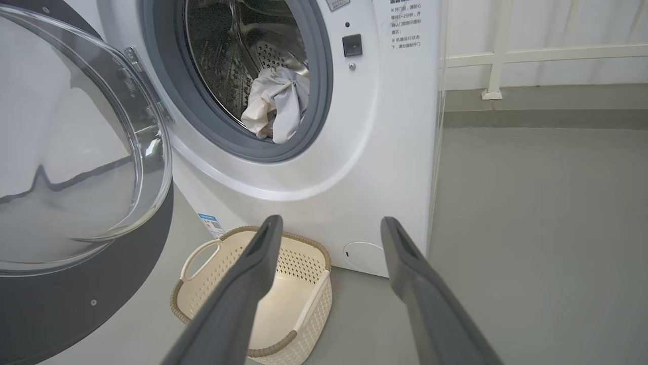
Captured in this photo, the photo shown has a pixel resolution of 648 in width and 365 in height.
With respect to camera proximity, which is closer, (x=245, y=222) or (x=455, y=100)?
(x=245, y=222)

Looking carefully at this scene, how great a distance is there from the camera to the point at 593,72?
0.855 m

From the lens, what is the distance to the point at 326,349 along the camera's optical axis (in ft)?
1.394

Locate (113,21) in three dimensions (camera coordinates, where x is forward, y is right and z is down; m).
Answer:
(0.370, -0.336, -0.255)

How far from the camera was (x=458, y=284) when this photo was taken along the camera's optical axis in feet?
1.531

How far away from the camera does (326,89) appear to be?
0.321m

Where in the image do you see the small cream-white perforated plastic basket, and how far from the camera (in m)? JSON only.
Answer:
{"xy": [298, 264], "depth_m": 0.518}

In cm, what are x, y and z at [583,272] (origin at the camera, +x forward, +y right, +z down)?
(43.0, 47.6, 16.7)

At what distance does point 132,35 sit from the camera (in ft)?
1.244

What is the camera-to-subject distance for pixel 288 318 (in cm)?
49.0

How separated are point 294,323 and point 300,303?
4.1 centimetres

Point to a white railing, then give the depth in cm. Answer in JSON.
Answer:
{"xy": [498, 55], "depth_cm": 82.1}

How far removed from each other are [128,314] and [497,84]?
1.315m

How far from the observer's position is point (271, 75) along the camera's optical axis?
1.450ft

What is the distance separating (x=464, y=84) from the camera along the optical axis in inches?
38.17

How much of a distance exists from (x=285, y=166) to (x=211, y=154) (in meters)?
0.169

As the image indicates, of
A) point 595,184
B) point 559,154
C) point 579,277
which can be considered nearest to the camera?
point 579,277

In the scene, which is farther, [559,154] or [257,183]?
[559,154]

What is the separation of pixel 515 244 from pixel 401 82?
46.8 centimetres
